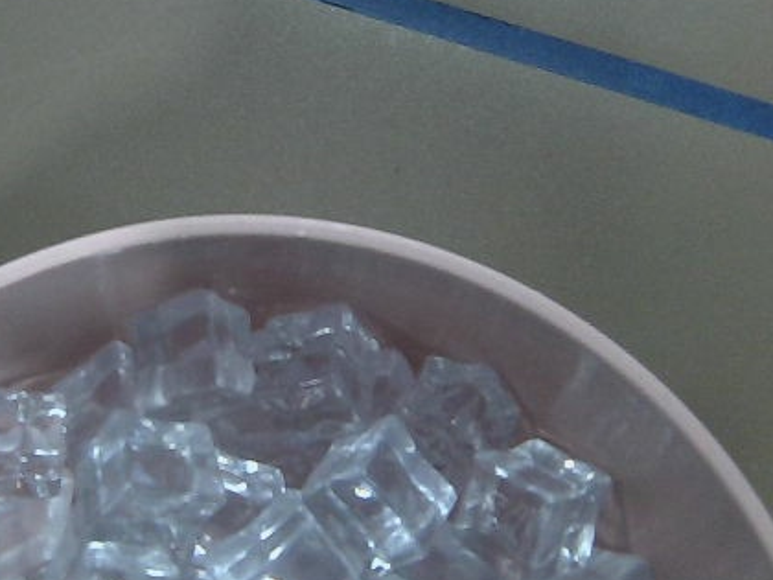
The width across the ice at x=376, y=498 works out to 0.026 metres.
